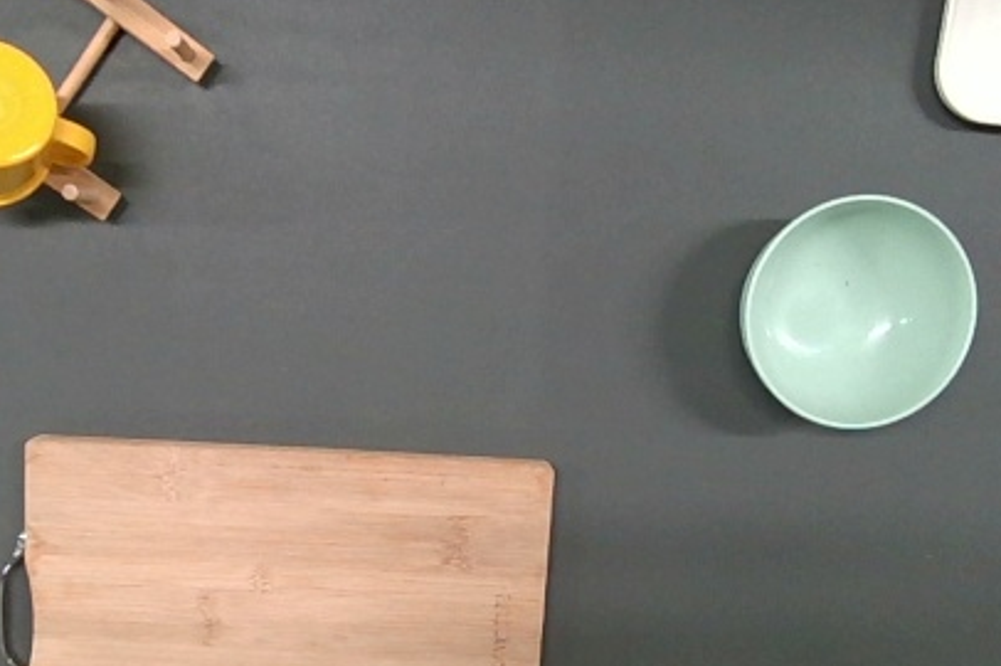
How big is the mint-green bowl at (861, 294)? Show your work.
Actual size ≈ 13.5 cm
Edges: (776, 396), (945, 227)
Size in pixels = √((945 − 776)² + (396 − 227)²) = 239 px
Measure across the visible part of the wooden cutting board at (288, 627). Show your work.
Actual size ≈ 32.7 cm
Edges: (34, 615), (541, 640)
Size in pixels = √((541 − 34)² + (640 − 615)²) = 508 px
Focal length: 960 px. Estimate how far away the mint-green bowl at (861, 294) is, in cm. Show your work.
Depth = focal length × actual size / size in pixels = 960 × 13.5 / 239 = 54.2 cm
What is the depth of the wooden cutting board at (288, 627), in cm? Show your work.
Depth = focal length × actual size / size in pixels = 960 × 32.7 / 508 = 61.8 cm
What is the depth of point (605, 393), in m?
0.609
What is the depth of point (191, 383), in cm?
60.7
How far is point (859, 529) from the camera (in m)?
0.620
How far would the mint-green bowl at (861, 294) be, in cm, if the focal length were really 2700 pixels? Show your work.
Depth = focal length × actual size / size in pixels = 2700 × 13.5 / 239 = 152.5 cm
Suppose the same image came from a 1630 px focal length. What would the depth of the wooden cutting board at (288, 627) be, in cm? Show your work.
Depth = focal length × actual size / size in pixels = 1630 × 32.7 / 508 = 104.9 cm
